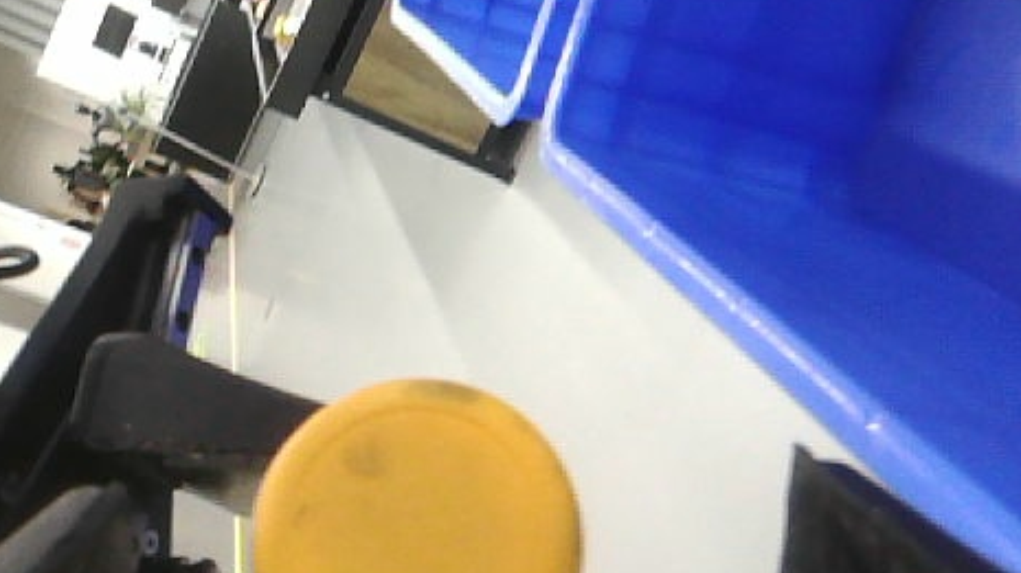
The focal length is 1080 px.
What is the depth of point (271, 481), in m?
0.13
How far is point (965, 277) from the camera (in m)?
0.45
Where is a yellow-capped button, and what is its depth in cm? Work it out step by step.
Pixel: (416, 514)
Edge pixels: (253, 552), (580, 552)
Size in the image = 580 - 253 = 327 px
True size: about 3.7 cm
Depth = focal length * true size / size in the image = 1080 * 3.7 / 327 = 12.2 cm
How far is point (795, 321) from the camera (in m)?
0.30
